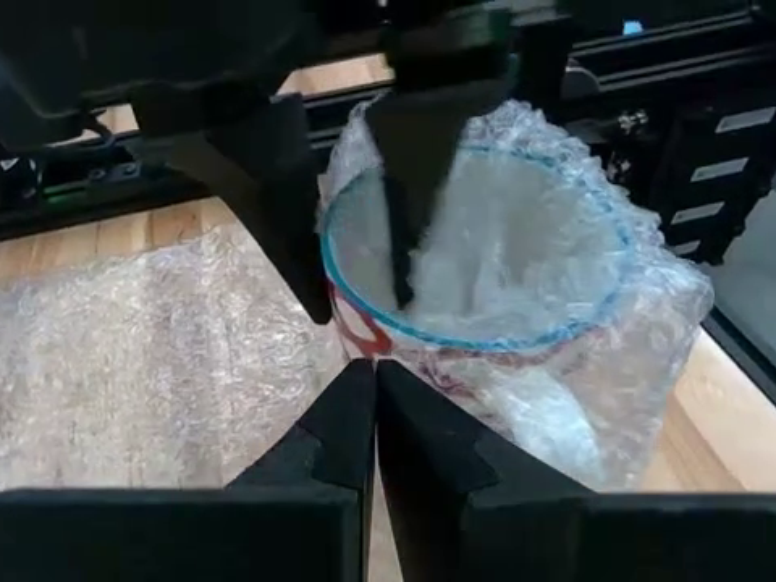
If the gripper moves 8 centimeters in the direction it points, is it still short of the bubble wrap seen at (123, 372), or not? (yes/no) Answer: yes
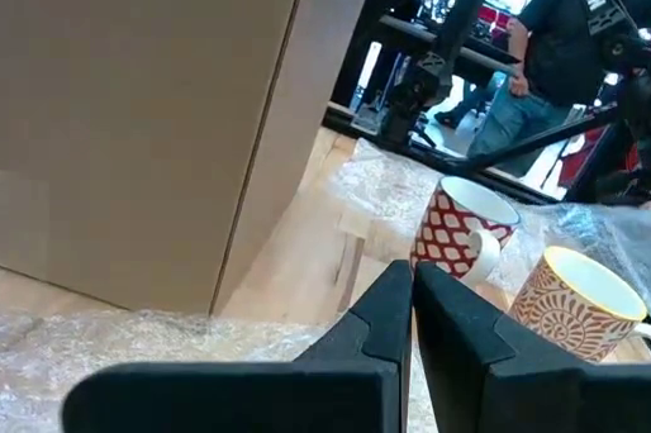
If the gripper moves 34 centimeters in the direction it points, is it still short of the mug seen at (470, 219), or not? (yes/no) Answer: no
